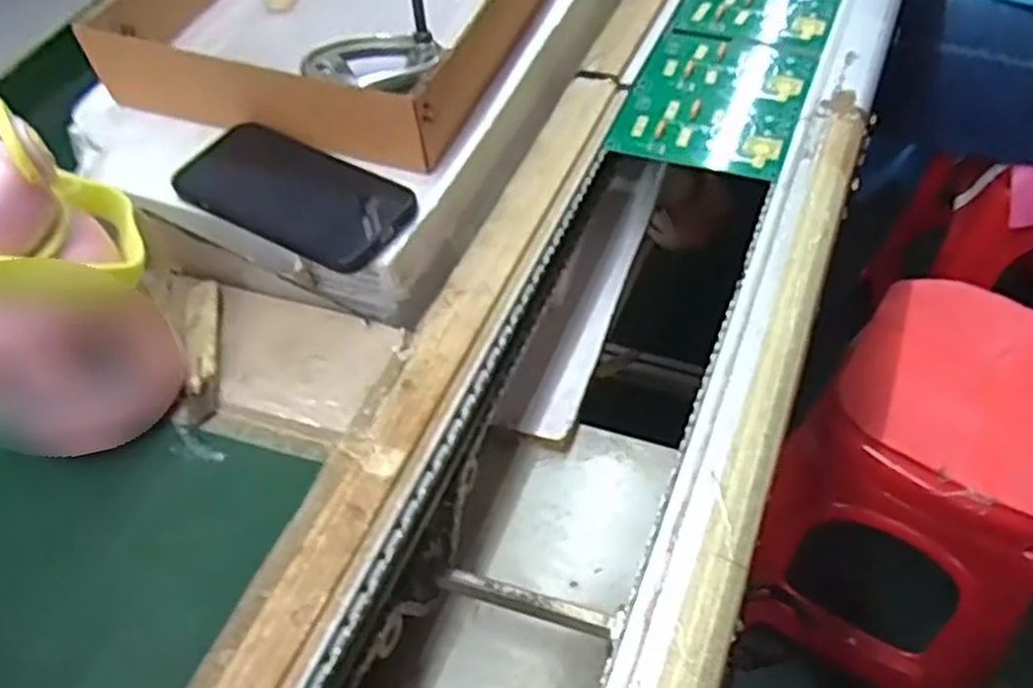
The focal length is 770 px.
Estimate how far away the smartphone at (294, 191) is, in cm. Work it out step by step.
Edge pixels: (198, 152), (394, 241)
Physical span across the line of sight ≈ 13.6 cm
Span in pixels = √((394 - 198)² + (241 - 152)²) = 215 px
Depth = focal length · physical span / span in pixels = 770 · 13.6 / 215 = 48.7 cm
